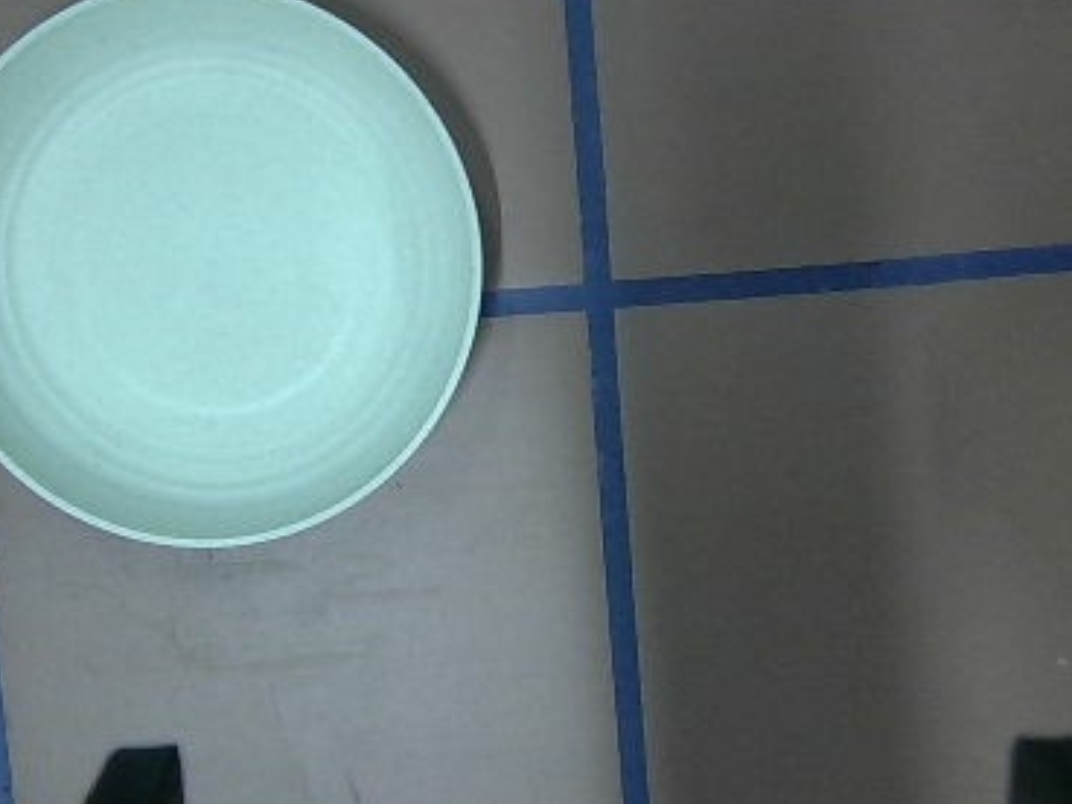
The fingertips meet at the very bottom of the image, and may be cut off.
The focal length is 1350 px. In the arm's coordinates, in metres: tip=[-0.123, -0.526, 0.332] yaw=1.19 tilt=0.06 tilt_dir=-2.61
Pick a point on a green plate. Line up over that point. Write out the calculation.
Green plate: at (199, 257)
Going straight down, the gripper lands at: (564, 384)
Gap right in the image ≈ -0.134 m
Gap up in the image ≈ 0.049 m
Image right, in the arm's axes = (cos(yaw), sin(yaw)) = (cos(1.19), sin(1.19)) = (0.372, 0.928)
Image up, in the arm's axes = (-sin(yaw), cos(yaw)) = (-0.928, 0.372)
Move = gap right × image right + gap up × image up = -0.134 × (0.372, 0.928) + 0.049 × (-0.928, 0.372) = (-0.095, -0.106) m
New position = tip + move = (-0.123, -0.526) + (-0.095, -0.106) = (-0.218, -0.632) m
Distance to move = √((-0.095)² + (-0.106)²) = 0.142 m
Lined up to begin with (within 0.02 m)? 0.142 ≥ 0.02, so no
